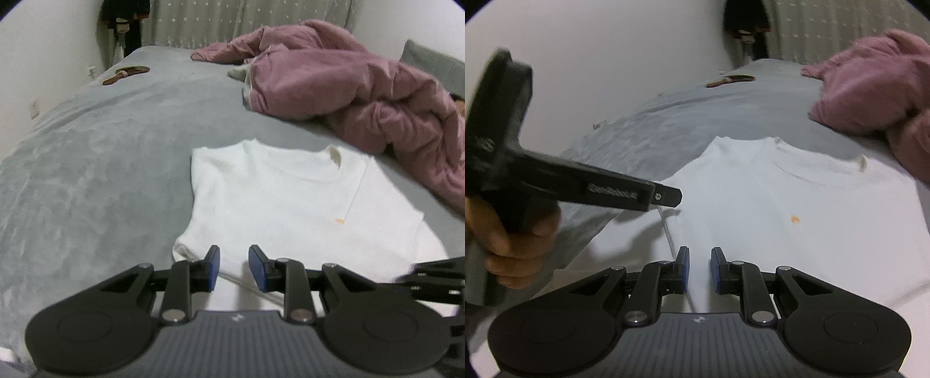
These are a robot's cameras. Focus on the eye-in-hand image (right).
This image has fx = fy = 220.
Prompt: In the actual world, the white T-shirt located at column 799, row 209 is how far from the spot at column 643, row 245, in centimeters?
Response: 15.5 centimeters

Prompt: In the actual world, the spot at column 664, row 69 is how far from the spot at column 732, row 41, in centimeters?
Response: 117.9 centimeters

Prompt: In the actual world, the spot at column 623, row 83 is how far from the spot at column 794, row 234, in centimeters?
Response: 137.2 centimeters

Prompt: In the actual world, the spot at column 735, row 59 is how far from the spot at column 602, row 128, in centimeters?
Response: 223.0 centimeters

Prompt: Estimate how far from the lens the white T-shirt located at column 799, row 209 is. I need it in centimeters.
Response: 19.6 centimeters

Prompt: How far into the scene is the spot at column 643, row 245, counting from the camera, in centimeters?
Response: 20.0 centimeters

